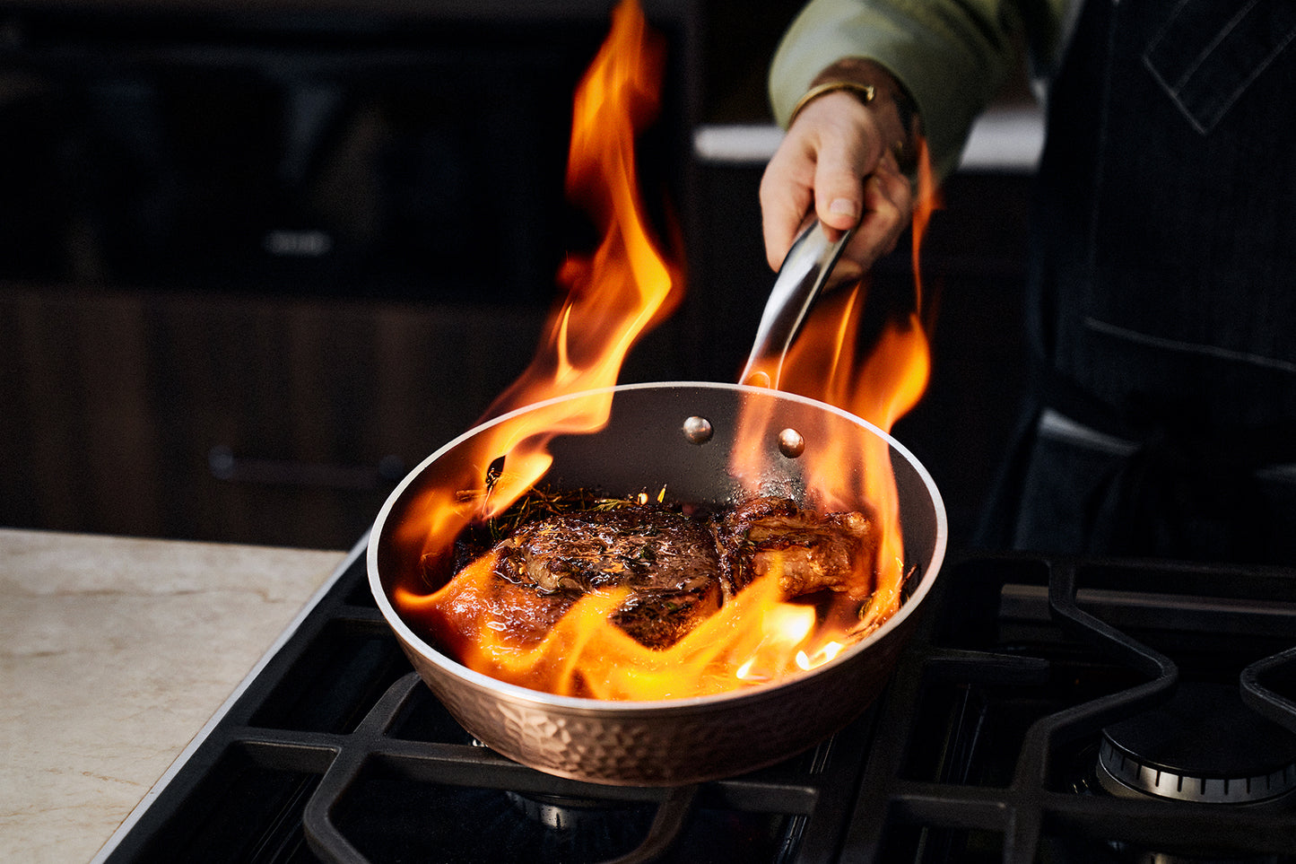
For the gold bracelet versus the pan rim, closer to the camera is the pan rim.
The camera depth at the point at (1233,606) is 0.871 m.
The point at (796,583) has a depth from the camera of 0.806 m.
Measured point to point, the point at (1181,97) and the pan rim at pixel (656,703) are 0.662 m apart.
